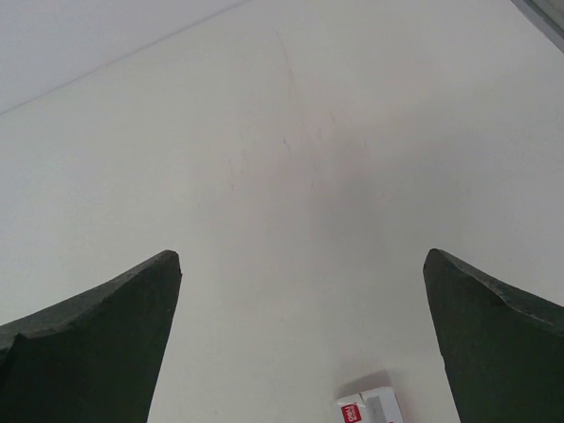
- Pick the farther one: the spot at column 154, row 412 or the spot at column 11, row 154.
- the spot at column 11, row 154
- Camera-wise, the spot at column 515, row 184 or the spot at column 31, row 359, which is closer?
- the spot at column 31, row 359
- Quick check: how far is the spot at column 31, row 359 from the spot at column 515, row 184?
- approx. 29.7 centimeters
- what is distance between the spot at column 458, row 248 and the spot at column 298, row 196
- approx. 13.2 centimeters
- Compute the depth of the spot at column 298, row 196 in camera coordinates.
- approx. 33.9 centimeters
